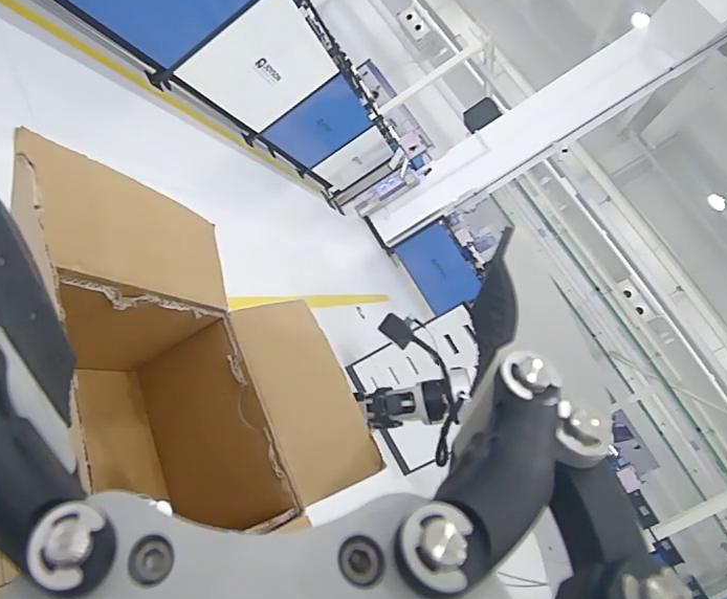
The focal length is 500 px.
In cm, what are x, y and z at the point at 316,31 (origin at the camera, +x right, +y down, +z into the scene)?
(-30.5, -196.6, 345.2)

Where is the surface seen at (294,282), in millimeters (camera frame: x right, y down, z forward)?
(-474, -119, 3569)

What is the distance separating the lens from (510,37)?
24.527 ft

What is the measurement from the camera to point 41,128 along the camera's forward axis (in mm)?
1657

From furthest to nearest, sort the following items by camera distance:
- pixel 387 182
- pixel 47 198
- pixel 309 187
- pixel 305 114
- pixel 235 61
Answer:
pixel 387 182, pixel 309 187, pixel 305 114, pixel 235 61, pixel 47 198

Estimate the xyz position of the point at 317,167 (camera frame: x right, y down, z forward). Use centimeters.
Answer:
(-49.8, -153.1, 572.5)

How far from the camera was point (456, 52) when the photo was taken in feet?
23.300

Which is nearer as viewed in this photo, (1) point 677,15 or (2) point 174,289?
(2) point 174,289

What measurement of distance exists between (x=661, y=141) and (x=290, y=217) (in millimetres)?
6474

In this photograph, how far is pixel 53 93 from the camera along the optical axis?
1.837m

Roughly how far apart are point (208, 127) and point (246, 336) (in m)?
3.396

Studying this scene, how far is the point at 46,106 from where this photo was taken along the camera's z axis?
175.0cm

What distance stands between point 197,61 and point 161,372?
306.3 cm

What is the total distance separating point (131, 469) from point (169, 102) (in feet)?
10.246

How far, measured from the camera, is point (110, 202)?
44.6 cm

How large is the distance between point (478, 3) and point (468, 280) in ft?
13.928

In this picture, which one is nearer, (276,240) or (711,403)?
(276,240)

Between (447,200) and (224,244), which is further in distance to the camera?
(447,200)

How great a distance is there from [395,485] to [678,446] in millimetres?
6873

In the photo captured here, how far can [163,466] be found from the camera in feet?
1.984

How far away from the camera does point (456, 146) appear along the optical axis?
23.864ft

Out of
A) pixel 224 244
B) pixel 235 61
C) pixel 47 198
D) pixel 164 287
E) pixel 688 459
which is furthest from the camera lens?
pixel 688 459

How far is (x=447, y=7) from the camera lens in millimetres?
7354
